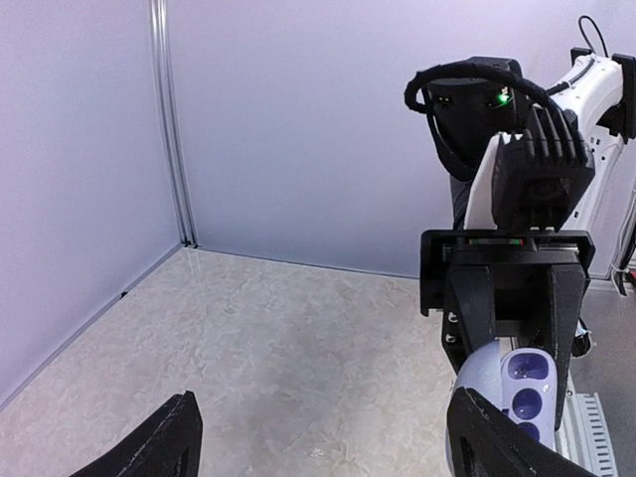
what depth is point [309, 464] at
Around 333 mm
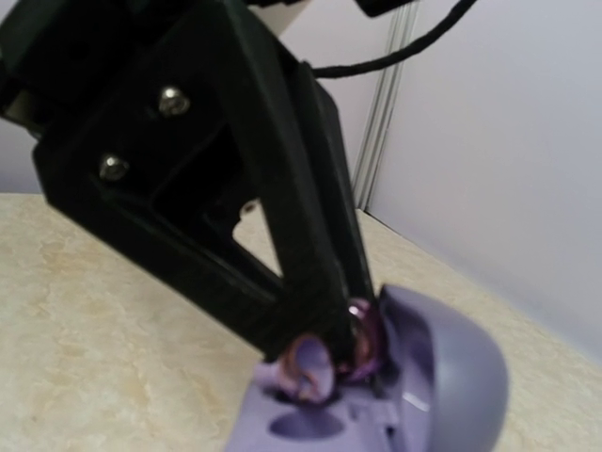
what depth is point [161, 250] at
Around 101 mm
